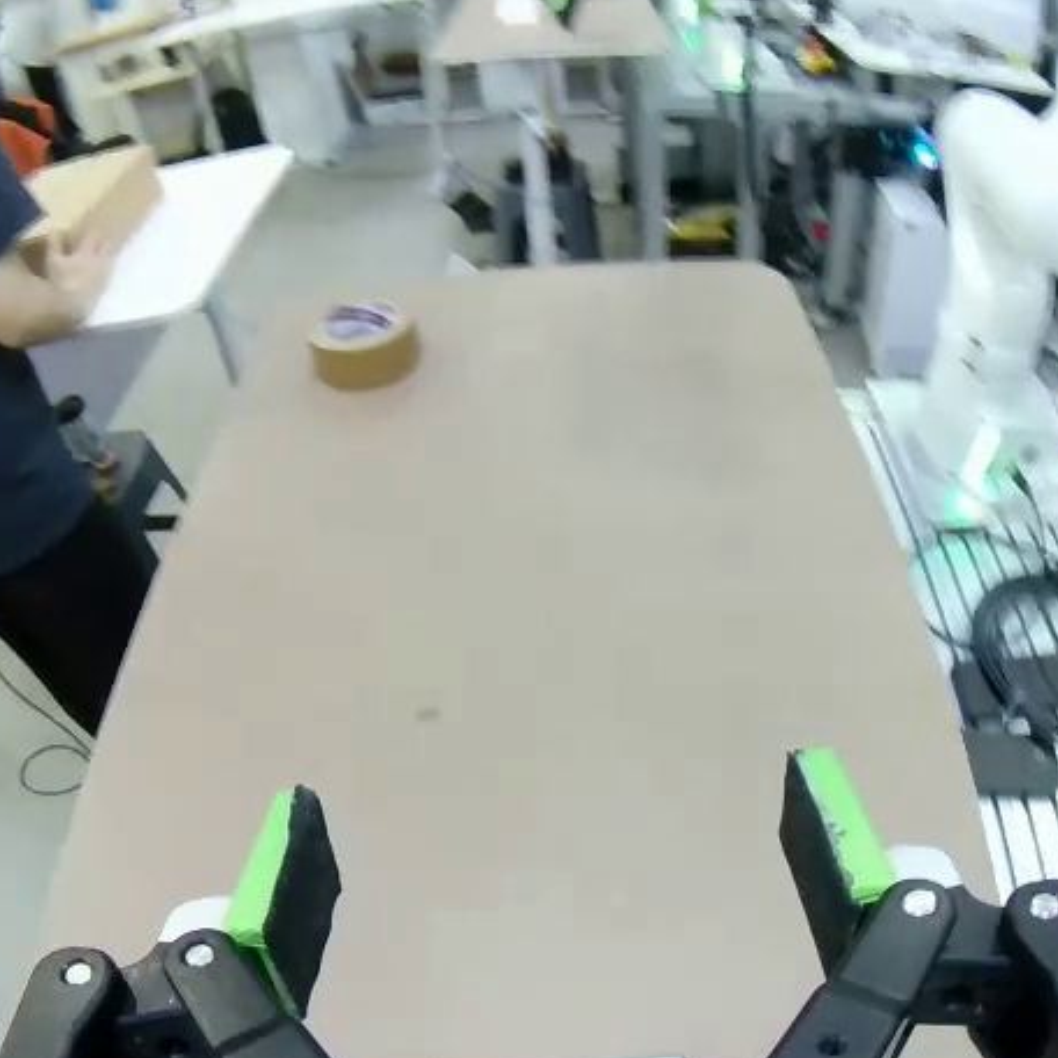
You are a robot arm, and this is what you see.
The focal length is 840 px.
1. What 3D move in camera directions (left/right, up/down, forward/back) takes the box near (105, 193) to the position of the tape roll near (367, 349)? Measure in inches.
19.0 inches right; 14.1 inches down; 13.5 inches back
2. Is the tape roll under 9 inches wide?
yes
